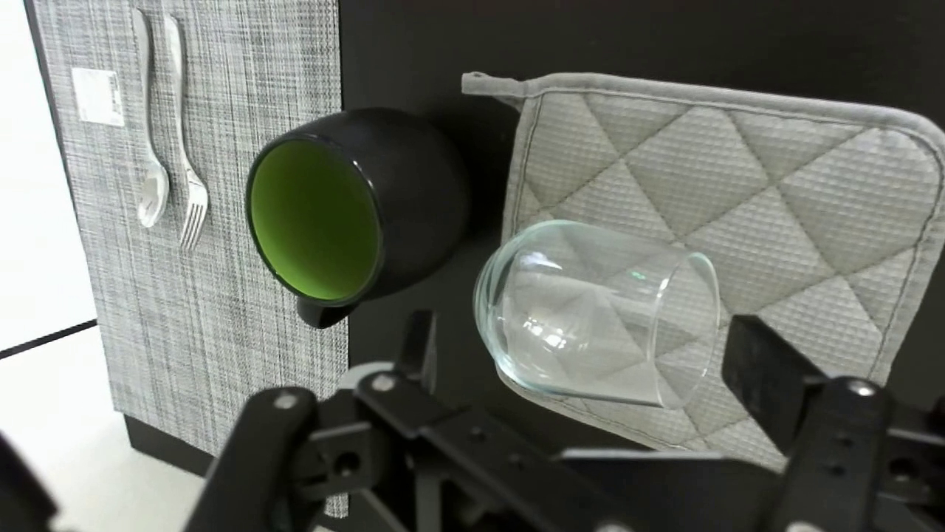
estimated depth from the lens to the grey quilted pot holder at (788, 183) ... 261 mm.
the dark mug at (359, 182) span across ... 121 mm.
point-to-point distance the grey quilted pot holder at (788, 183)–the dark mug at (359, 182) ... 204 mm.
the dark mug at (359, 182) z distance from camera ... 249 mm.
